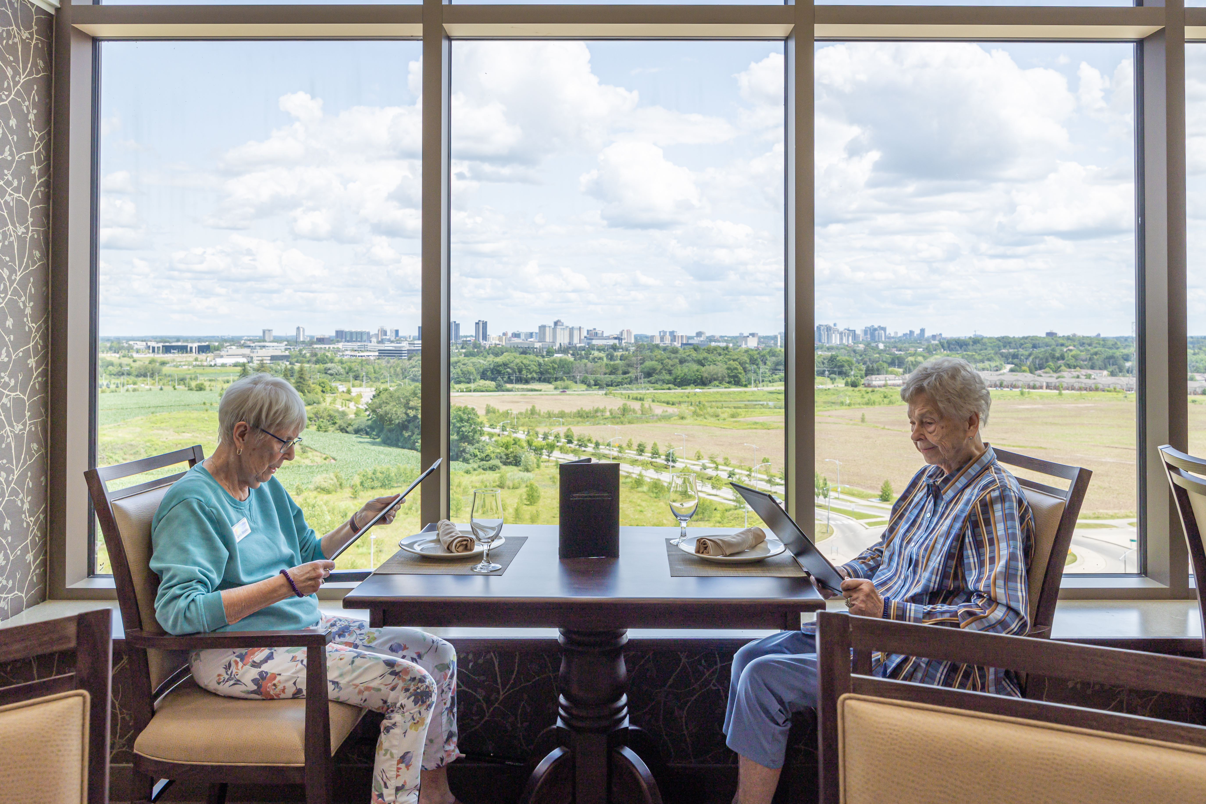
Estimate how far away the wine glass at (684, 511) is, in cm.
207.4
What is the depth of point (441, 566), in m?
1.926
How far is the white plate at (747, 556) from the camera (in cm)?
199.0
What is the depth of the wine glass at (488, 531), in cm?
195.6
